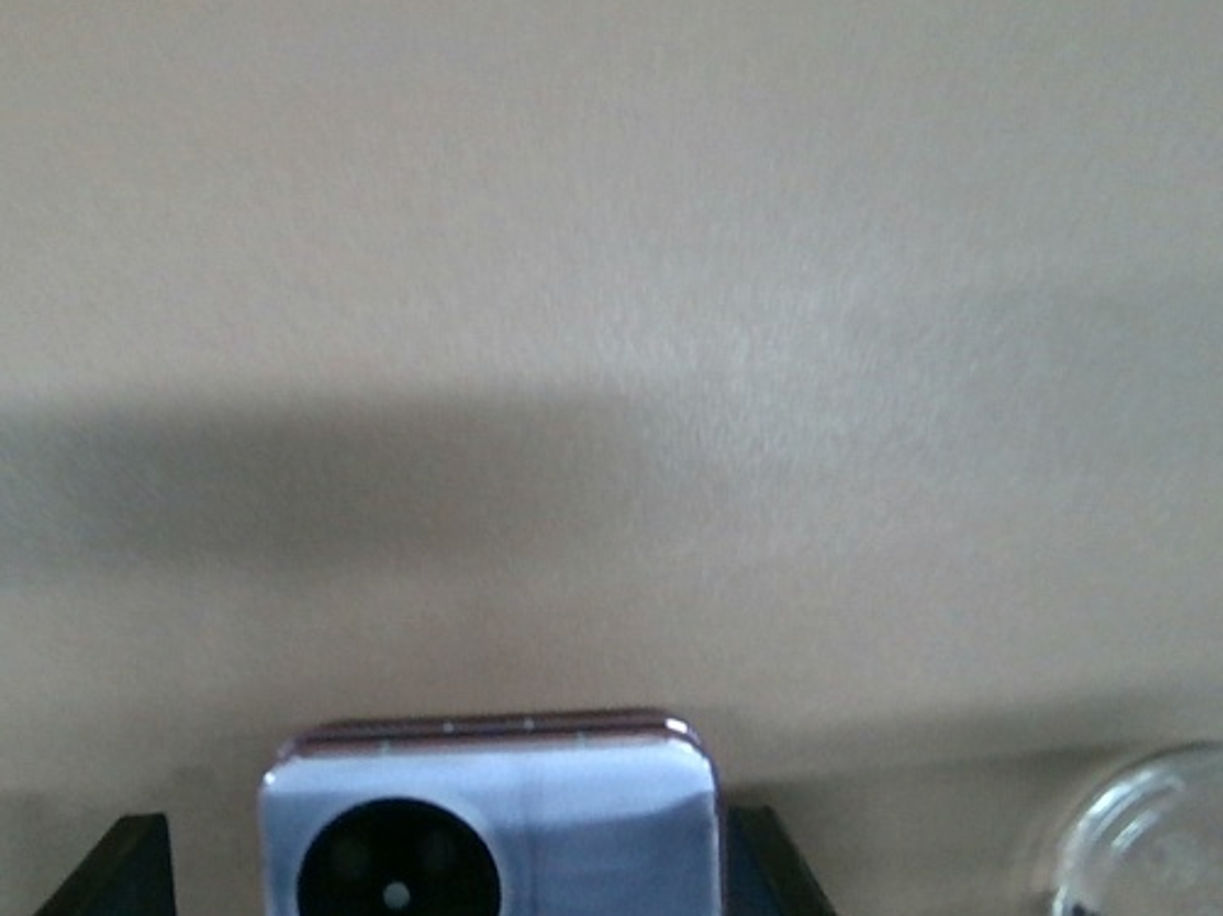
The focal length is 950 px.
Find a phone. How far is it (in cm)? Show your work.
Position in the image: (490, 900)
Opposite edges: (266, 896), (719, 886)
Apparent size = √((719 − 266)² + (896 − 886)²) = 453 px
Actual size ≈ 7.3 cm
Depth = focal length × actual size / apparent size = 950 × 7.3 / 453 = 15.3 cm
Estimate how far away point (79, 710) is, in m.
0.162
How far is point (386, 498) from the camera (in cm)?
16.1
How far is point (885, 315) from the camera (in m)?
0.159
